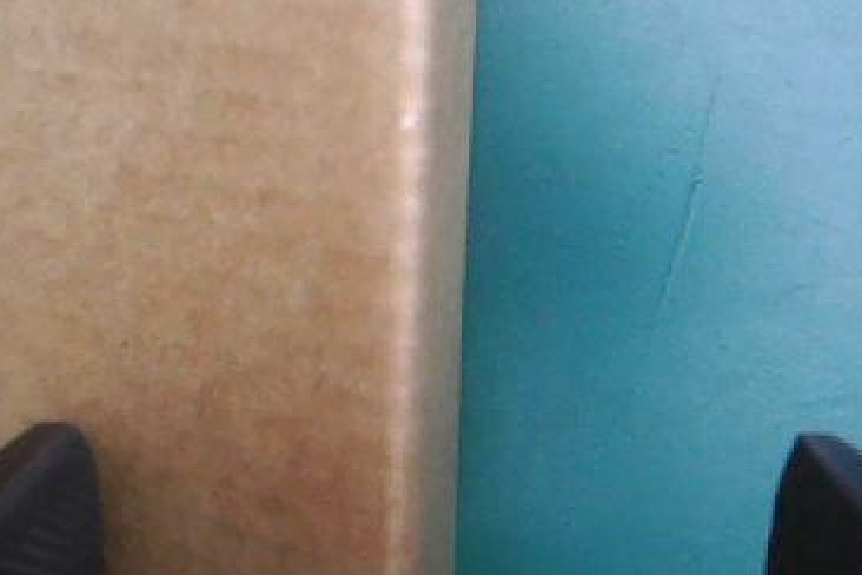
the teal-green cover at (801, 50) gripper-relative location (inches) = 2.5 to the right, 1.1 up, 3.7 forward
